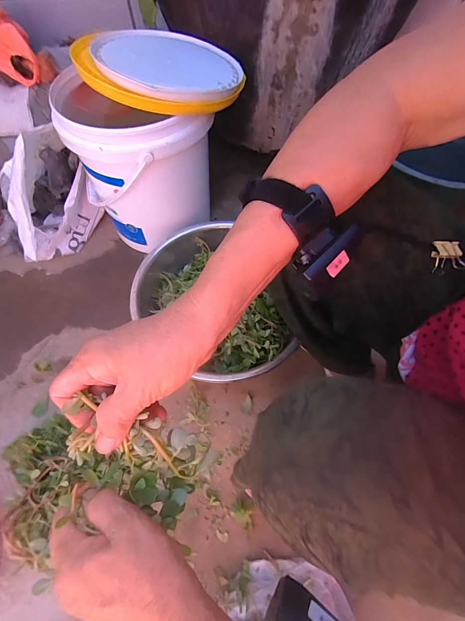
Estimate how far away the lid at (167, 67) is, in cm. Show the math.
Opposite edges: (69, 50), (244, 86)
Actual size ≈ 32.1 cm
Size in the image = √((244 - 69)² + (86 - 50)²) = 179 px
Focal length ≈ 320 px
Depth = focal length · actual size / size in the image = 320 · 32.1 / 179 = 57.4 cm
